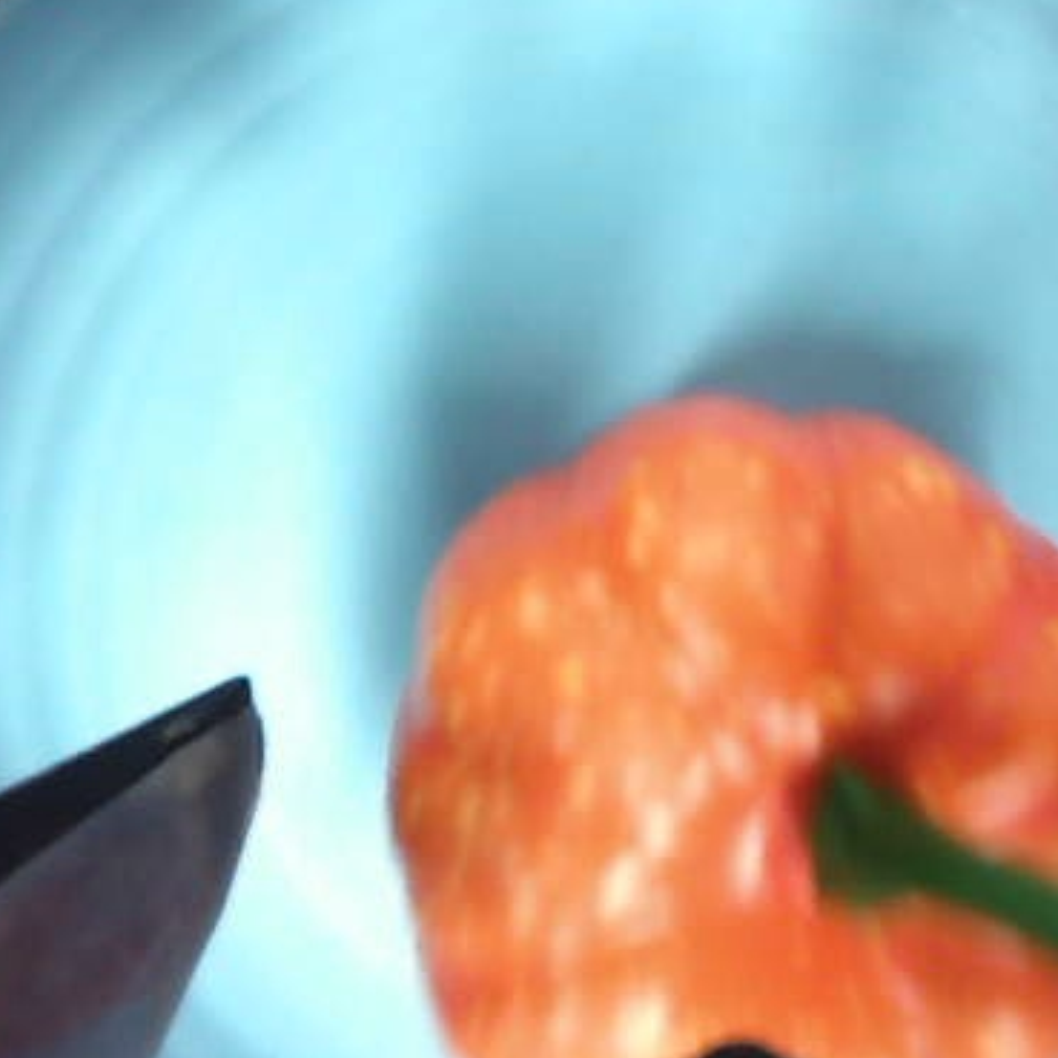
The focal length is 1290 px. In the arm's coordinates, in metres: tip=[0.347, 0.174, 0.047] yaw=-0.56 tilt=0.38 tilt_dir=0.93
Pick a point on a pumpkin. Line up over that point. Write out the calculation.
Pumpkin: pixel (766, 755)
Where the gripper would land: (718, 713)
Offset right in the picture ≈ 0.003 m
Offset up in the picture ≈ 0.001 m
Picture right, in the arm's axes = (cos(yaw), sin(yaw)) = (cos(-0.56), sin(-0.56)) = (0.847, -0.531)
Picture up, in the arm's axes = (-sin(yaw), cos(yaw)) = (0.531, 0.847)
Move = offset right × picture right + offset up × picture up = 0.003 × (0.847, -0.531) + 0.001 × (0.531, 0.847) = (0.003, -0.001) m
Goal = tip + move = (0.347, 0.174) + (0.003, -0.001) = (0.350, 0.173) m
Length of the move = √(0.003² + (-0.001)²) = 0.003 m
Lined up already (within 0.02 m)? 0.003 < 0.02, so yes
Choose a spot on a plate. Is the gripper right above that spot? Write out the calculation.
Plate: pixel (637, 124)
Where the gripper would land: (718, 713)
Offset right in the picture ≈ -0.011 m
Offset up in the picture ≈ 0.070 m
Picture right, in the arm's axes = (cos(yaw), sin(yaw)) = (cos(-0.56), sin(-0.56)) = (0.847, -0.531)
Picture up, in the arm's axes = (-sin(yaw), cos(yaw)) = (0.531, 0.847)
Move = offset right × picture right + offset up × picture up = -0.011 × (0.847, -0.531) + 0.070 × (0.531, 0.847) = (0.028, 0.065) m
Goal = tip + move = (0.347, 0.174) + (0.028, 0.065) = (0.375, 0.239) m
Length of the move = √(0.028² + 0.065²) = 0.071 m
Lined up (within 0.02 m)? 0.071 ≥ 0.02, so no
